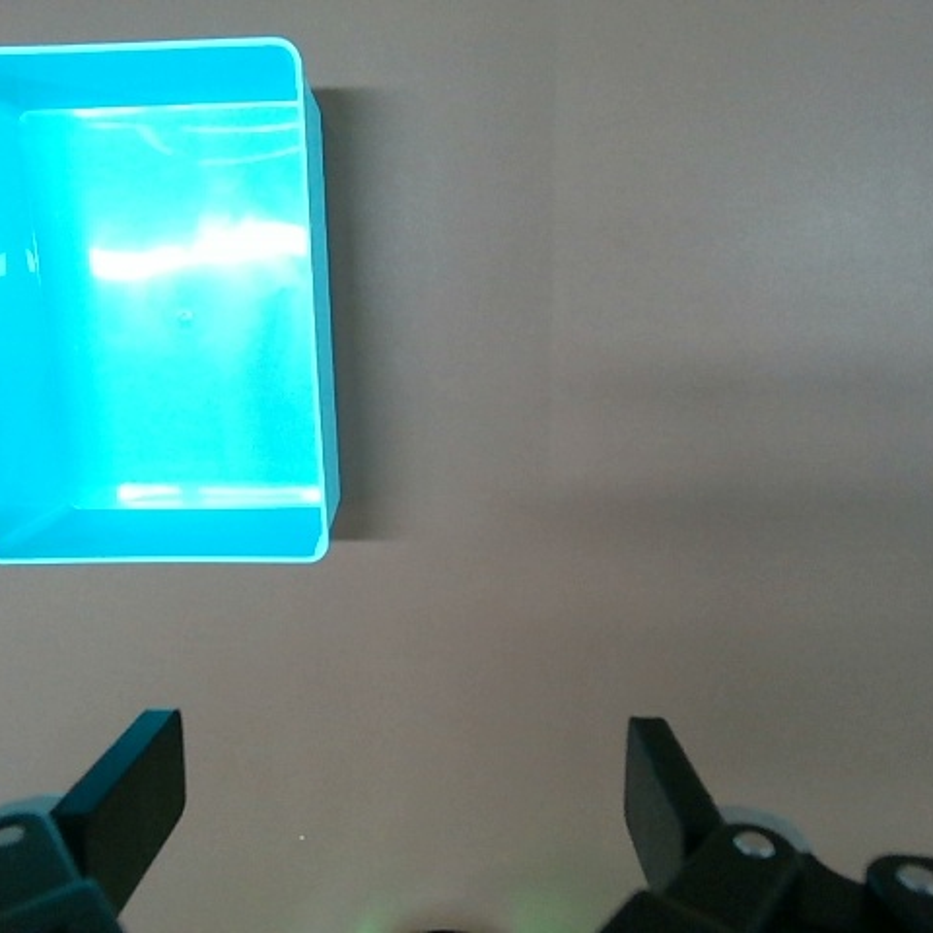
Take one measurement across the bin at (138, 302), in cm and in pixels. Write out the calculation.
True size ≈ 32.2 cm
Opposite edges: (107, 45), (133, 560)
Size in the image = √((133 - 107)² + (560 - 45)²) = 516 px
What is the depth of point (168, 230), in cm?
55.5
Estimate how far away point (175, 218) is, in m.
0.553
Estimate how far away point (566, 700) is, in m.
0.633
